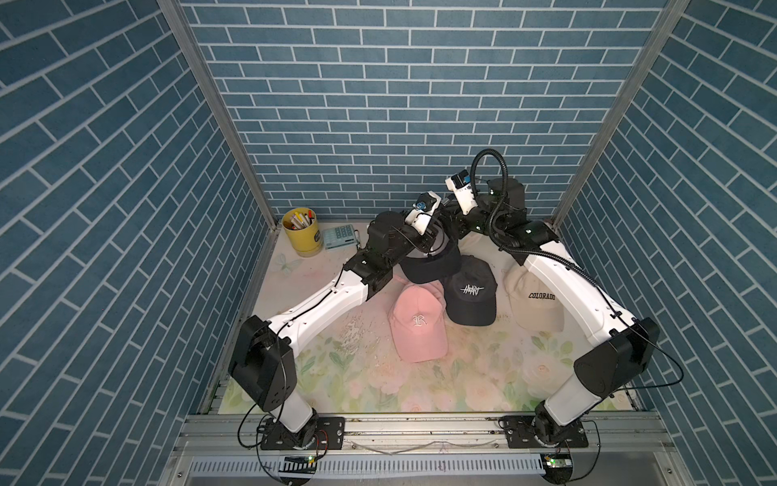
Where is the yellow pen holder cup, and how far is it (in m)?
(301, 225), 1.078 m
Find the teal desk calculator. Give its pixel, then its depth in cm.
(334, 237), 114.9 cm
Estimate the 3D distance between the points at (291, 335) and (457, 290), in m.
0.626
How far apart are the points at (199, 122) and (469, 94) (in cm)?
76.7
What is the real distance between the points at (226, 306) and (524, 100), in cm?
112.0
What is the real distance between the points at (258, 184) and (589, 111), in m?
1.144
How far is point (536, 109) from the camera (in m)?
0.919
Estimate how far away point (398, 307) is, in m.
0.911
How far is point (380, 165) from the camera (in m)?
1.066
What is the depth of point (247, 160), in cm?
103.1
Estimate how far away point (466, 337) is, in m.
0.921
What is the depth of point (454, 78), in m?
0.841
